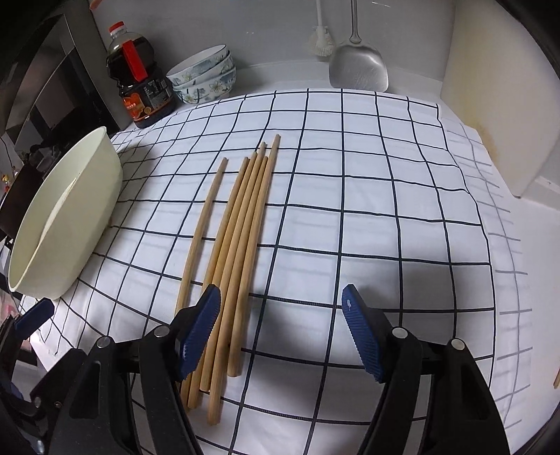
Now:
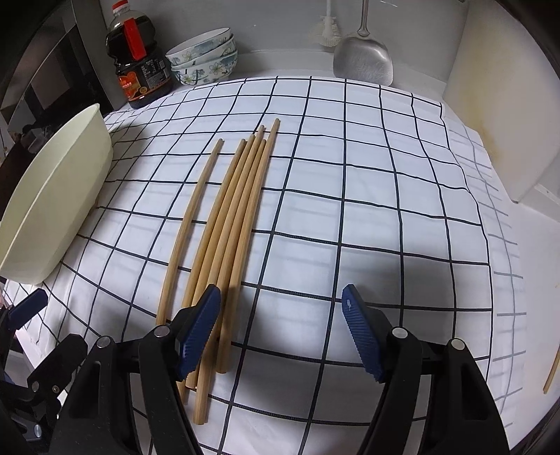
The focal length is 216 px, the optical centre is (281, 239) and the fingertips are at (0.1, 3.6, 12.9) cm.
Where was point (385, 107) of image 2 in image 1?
[382, 114]
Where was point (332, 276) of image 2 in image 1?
[333, 284]
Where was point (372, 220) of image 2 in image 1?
[371, 229]
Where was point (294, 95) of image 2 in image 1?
[293, 109]
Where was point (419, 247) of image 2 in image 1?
[418, 252]
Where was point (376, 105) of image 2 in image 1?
[372, 113]
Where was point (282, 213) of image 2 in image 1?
[285, 227]
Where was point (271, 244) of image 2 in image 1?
[275, 257]
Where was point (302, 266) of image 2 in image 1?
[305, 276]
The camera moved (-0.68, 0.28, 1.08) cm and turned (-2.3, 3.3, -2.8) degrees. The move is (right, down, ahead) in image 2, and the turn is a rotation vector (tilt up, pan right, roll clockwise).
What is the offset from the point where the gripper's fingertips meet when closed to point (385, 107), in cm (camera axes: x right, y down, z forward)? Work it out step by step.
In image 1: (382, 114)
Lens distortion: too large to triangulate
Estimated depth: about 21.3 cm
Right of the camera: about 13.3 cm
Down from the camera: about -16.7 cm
Offset = (right, down, depth) - fingertips = (13.3, -16.7, 21.3) - (0.1, 3.6, 12.9) = (13.2, -20.3, 8.4) cm
Between the fingers? no
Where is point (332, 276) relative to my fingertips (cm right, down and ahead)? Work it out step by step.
In image 1: (333, 284)
Lens distortion: small
Without the rotation = (333, 284) rotated by (2.3, -3.3, 2.8) degrees = (318, 277)
Shift in x = 318 - 332 = -14 px
Pixels from centre = 318 - 281 = 37 px
Depth = (focal length * move right - pixels from centre * move ahead) / shift = (216 * (-0.68) - 37 * 1.08) / (-14) = (-146.88 - 39.96) / (-14) = -186.84 / (-14) = 13.3 cm
Right of the camera: about 3.3 cm
Down from the camera: about 2.4 cm
Offset = (right, down, depth) - fingertips = (3.3, 2.4, 13.3) - (0.1, 3.6, 12.9) = (3.2, -1.2, 0.4) cm
Between the fingers? maybe
